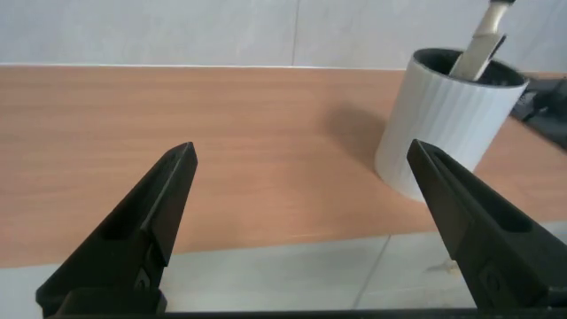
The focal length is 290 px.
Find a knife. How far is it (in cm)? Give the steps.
Position in the image: (478, 49)
Edge pixels: (474, 33), (499, 47)
Size in the image = sqrt((499 - 474)^2 + (47 - 33)^2) = 29 px
Real size ≈ 3.5 cm
Distance from the camera = focal length * real size / size in the image = 290 * 3.5 / 29 = 35.0 cm
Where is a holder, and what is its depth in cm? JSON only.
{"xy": [444, 124], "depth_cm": 35.4}
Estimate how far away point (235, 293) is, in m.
0.312
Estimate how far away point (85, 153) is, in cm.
47.4
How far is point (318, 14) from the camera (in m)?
0.745
